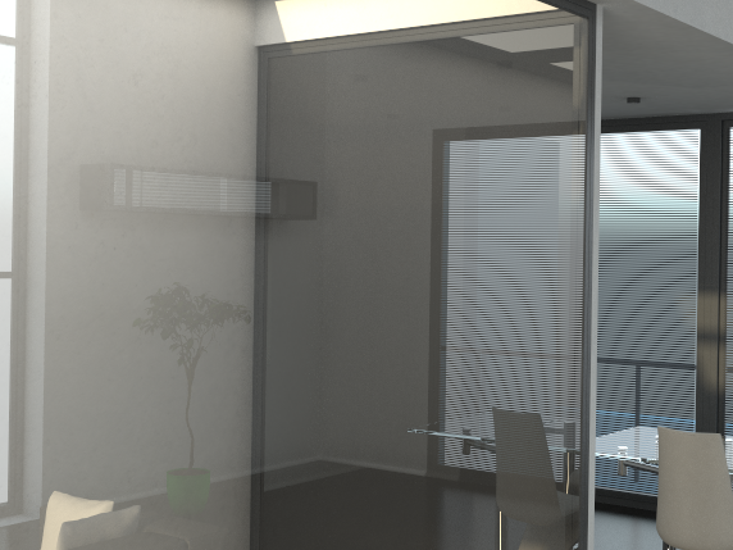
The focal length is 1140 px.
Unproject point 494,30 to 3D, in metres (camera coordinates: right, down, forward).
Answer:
(0.42, -0.81, 3.71)

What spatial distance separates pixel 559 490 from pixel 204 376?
183 centimetres

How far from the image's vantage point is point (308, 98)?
3017mm

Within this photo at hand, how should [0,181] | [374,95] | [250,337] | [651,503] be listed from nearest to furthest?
[0,181] → [250,337] → [374,95] → [651,503]

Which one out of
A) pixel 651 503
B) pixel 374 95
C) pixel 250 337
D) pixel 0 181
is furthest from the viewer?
pixel 651 503

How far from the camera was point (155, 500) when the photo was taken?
266cm

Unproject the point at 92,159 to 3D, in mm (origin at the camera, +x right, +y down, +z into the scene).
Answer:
(-585, -248, 2492)

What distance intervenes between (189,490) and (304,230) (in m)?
0.73

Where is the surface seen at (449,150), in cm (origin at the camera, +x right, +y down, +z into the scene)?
(26, -39, 353)

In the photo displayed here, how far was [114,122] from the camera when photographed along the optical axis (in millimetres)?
2535

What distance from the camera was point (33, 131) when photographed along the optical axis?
7.80ft

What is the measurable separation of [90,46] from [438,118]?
129 cm

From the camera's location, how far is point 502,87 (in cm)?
376

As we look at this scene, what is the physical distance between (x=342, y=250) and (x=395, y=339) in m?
0.35

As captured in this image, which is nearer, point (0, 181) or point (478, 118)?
point (0, 181)

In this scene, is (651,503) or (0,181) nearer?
(0,181)

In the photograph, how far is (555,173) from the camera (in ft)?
13.3

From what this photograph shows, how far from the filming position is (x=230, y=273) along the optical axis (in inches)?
111

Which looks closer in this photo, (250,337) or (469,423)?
(250,337)

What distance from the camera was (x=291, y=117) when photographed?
2.97 meters

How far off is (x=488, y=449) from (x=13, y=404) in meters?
1.81

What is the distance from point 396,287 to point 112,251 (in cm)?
103

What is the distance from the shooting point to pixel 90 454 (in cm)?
251
